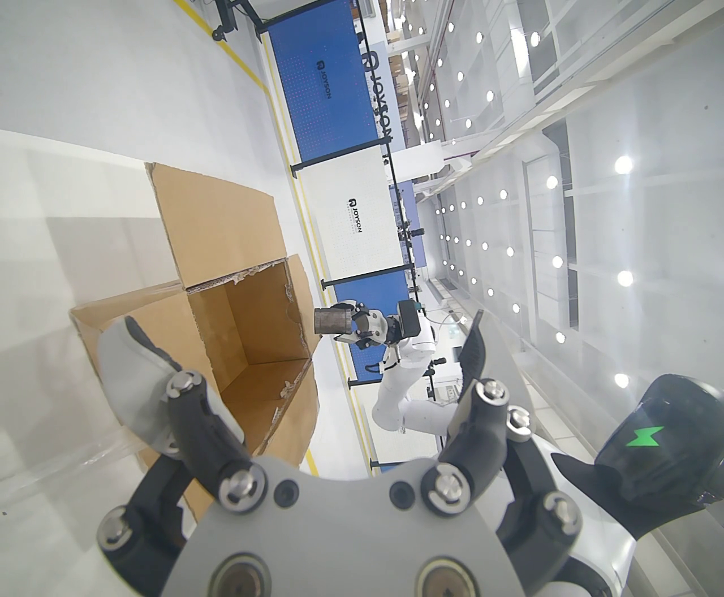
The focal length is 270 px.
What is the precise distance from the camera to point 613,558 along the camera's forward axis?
12.72 inches

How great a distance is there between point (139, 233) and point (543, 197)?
6305 millimetres

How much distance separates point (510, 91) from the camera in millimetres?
4603

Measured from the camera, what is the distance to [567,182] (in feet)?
14.555

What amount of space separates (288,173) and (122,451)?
10.271ft

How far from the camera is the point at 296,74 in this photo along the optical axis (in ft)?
9.240

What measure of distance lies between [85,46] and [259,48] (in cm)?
252.2

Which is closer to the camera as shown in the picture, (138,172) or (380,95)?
(138,172)

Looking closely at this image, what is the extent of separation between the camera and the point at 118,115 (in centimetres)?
104.1

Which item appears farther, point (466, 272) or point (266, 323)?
point (466, 272)

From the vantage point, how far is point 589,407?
4481 millimetres

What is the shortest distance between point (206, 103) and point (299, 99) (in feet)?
5.142

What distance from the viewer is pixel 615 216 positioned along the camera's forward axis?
369.8 centimetres

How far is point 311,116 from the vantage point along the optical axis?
2.895 m

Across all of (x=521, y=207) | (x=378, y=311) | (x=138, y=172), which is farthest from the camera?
(x=521, y=207)

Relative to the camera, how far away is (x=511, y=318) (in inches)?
251.40

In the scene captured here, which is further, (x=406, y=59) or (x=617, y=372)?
(x=406, y=59)

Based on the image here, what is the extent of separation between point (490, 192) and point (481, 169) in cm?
67.2

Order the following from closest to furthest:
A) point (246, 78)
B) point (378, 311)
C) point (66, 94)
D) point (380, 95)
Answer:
point (378, 311) → point (66, 94) → point (246, 78) → point (380, 95)

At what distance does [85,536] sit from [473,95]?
7.938 m

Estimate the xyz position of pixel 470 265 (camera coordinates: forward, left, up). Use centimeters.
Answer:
(755.0, -348.4, 105.0)

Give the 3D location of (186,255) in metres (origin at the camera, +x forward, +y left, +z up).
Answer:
(0.265, 0.159, 0.048)

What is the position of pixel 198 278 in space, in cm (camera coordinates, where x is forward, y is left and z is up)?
(27.8, 15.3, 2.6)
